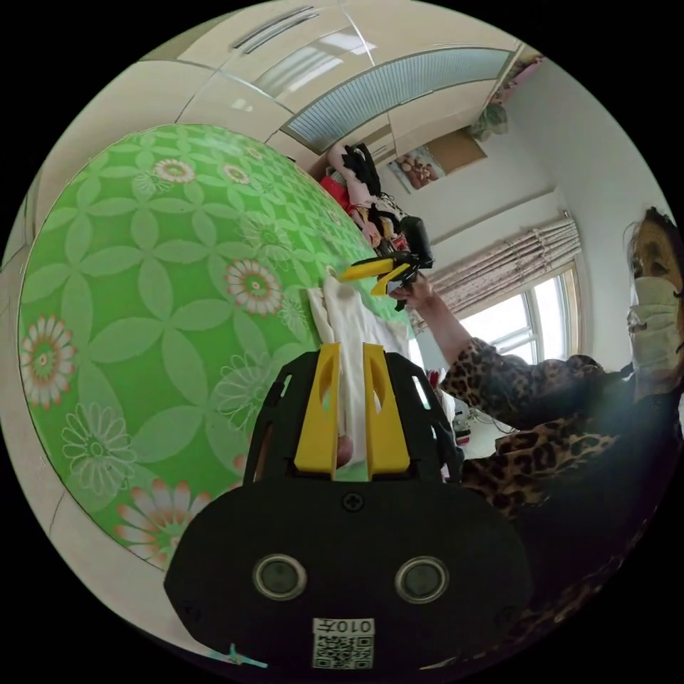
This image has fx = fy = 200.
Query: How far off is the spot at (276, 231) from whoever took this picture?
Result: The camera is separated from the spot at (276, 231) by 0.29 metres.
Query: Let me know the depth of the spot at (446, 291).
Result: From where the picture was taken, the spot at (446, 291) is about 1.76 metres away.
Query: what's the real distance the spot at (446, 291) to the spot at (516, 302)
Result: The segment joining the spot at (446, 291) and the spot at (516, 302) has a length of 1.27 metres.
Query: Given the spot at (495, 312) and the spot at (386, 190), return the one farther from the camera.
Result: Seen from the camera, of the spot at (495, 312) and the spot at (386, 190) the further one is the spot at (495, 312).
